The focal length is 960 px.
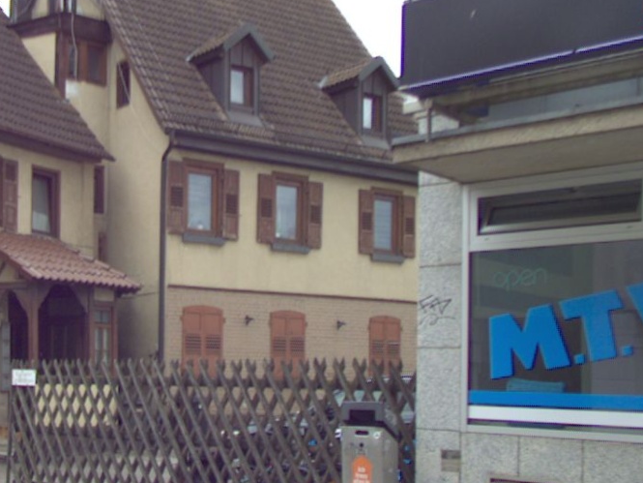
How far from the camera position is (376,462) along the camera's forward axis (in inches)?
292

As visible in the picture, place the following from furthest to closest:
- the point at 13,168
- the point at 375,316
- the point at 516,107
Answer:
the point at 375,316, the point at 13,168, the point at 516,107

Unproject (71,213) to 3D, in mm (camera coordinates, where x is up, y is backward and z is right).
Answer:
(636, -19565, -5088)

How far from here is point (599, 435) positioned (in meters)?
7.04

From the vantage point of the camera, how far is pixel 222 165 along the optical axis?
20750mm

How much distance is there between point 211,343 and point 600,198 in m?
13.3

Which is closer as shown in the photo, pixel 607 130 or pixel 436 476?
pixel 607 130

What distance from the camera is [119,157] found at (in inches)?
832

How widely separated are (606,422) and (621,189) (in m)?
1.56

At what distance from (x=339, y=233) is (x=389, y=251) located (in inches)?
65.2

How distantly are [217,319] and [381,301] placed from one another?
4.89 meters

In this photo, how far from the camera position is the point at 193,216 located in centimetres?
2054

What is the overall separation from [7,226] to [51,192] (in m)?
1.84

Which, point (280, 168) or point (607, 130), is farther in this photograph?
point (280, 168)

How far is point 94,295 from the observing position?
59.1 ft

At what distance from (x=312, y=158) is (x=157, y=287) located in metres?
4.69

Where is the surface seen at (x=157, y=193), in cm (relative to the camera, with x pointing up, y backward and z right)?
(100, -1993, -335)

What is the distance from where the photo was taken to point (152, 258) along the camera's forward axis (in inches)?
781

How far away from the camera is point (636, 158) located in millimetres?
7153

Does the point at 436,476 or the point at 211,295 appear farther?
the point at 211,295

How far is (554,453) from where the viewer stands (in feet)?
23.5

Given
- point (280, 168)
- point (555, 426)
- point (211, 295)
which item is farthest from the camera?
point (280, 168)

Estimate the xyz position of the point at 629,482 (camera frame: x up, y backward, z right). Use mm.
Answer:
(-1560, -6928, 1975)
